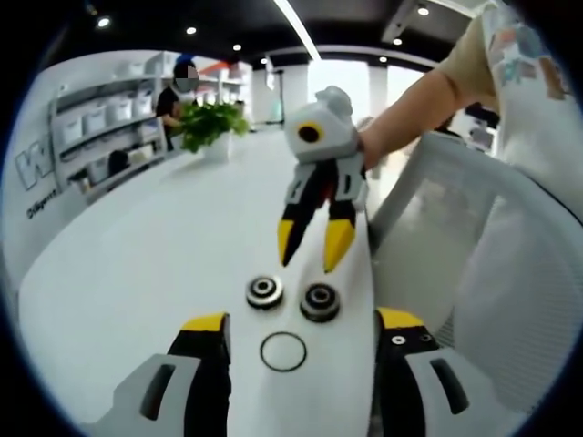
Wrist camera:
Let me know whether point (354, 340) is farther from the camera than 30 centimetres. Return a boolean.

false

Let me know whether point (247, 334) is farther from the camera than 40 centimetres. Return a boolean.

false

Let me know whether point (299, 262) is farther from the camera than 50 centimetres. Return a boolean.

false

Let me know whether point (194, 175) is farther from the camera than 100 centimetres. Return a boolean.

false

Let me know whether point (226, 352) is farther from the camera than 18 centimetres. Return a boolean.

false

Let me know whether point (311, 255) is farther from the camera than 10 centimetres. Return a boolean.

true

